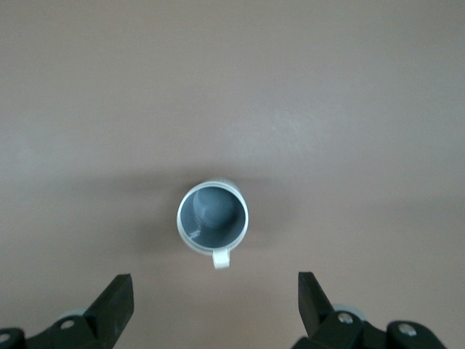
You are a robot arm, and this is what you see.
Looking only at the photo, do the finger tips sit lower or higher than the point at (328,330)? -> Higher.
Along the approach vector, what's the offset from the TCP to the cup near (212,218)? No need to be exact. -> Approximately 25 cm.
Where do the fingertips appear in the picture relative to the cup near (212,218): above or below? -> Below.
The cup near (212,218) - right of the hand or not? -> No.
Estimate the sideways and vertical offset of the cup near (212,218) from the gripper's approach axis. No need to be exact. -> 2 cm left / 3 cm down.
